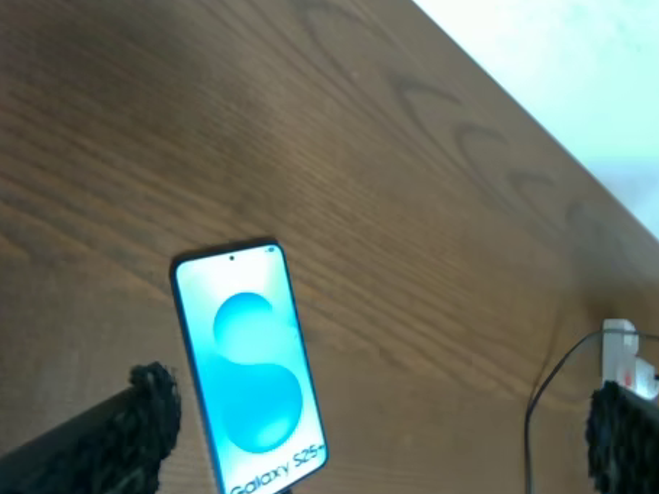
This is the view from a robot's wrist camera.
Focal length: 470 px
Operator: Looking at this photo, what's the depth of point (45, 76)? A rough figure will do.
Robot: Maybe 268 mm.
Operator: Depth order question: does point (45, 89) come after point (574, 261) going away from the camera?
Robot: No.
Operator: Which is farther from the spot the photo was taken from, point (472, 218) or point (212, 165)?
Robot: I think point (472, 218).
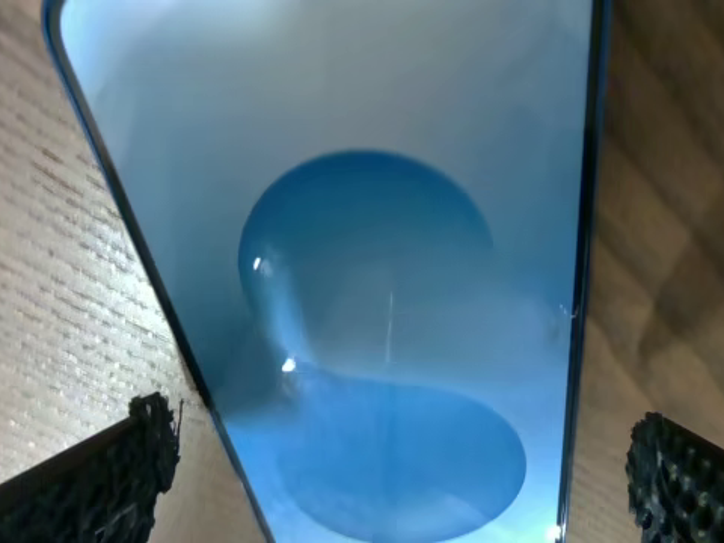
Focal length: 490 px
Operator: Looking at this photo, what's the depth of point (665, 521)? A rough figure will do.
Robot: Maybe 82 mm.
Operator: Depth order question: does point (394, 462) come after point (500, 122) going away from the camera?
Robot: Yes.
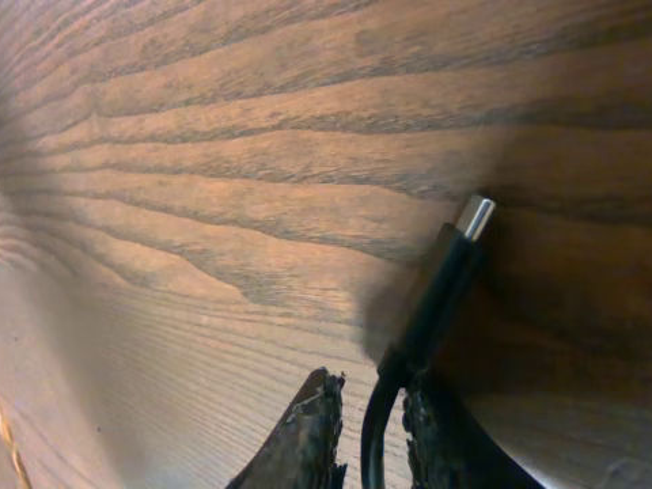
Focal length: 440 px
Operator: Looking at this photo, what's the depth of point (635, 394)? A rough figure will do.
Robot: Maybe 65 mm.
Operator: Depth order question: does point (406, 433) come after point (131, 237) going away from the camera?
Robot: No.
